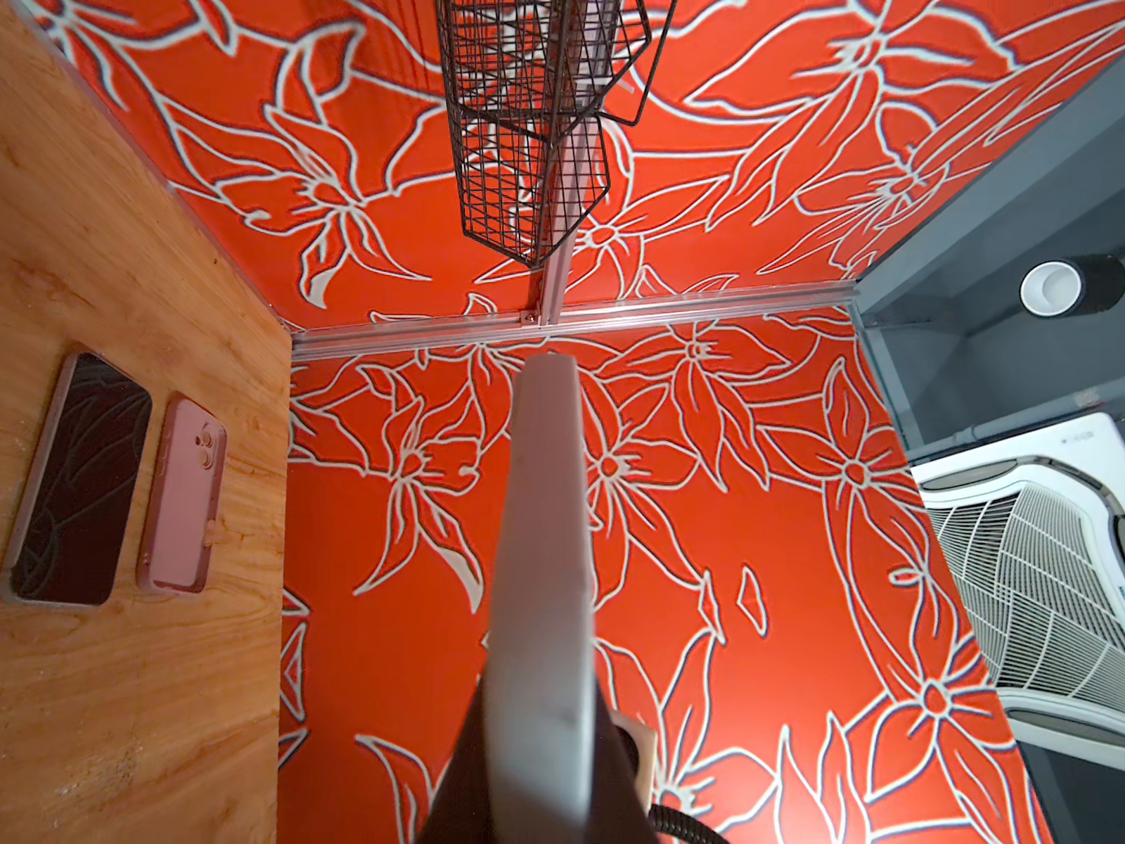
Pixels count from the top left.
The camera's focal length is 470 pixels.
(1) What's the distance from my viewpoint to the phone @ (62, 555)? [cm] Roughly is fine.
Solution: 29 cm from the camera.
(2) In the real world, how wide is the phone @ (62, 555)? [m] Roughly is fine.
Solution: Just about 0.06 m.
